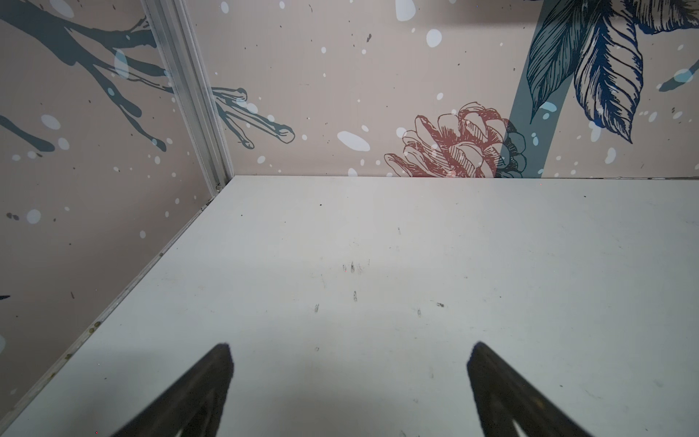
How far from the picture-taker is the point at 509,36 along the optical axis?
0.381 m

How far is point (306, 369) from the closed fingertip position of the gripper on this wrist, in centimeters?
12.7

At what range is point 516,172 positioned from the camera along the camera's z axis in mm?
482

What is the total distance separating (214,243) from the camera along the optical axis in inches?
12.52

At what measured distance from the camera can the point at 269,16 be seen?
37.9 centimetres

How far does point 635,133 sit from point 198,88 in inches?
30.30

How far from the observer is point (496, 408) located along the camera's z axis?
79 millimetres

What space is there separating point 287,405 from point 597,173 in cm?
63.4

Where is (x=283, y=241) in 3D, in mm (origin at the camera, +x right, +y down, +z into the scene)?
(-84, 35, 319)

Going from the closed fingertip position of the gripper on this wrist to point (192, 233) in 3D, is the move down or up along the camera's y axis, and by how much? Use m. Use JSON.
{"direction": "up", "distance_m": 0.025}

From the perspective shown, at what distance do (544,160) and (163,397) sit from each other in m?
0.601

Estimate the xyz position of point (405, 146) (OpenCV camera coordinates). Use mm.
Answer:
(110, -119, 470)

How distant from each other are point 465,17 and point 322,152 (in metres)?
0.304

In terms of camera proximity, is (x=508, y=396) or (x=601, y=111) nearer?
(x=508, y=396)

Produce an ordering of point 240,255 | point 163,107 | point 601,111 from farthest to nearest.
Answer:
point 601,111, point 163,107, point 240,255

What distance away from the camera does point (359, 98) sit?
43.4 centimetres

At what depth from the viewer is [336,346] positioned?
0.692 feet

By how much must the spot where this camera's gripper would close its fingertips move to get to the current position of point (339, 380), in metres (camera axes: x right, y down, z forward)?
(-0.006, 0.070, 0.096)

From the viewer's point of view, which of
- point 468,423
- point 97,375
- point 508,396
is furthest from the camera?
point 97,375

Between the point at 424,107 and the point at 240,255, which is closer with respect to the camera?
the point at 240,255

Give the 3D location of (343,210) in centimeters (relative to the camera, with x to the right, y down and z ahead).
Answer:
(-0.6, -0.3, 37.3)

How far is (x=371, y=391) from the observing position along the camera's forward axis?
18.4cm

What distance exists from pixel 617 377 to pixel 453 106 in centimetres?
38.3

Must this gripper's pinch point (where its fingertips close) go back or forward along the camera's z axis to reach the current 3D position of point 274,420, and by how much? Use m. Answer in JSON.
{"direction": "forward", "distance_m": 0.078}

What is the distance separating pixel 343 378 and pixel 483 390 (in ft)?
0.443

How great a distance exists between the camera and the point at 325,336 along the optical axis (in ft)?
0.716

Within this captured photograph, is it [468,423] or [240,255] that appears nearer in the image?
[468,423]
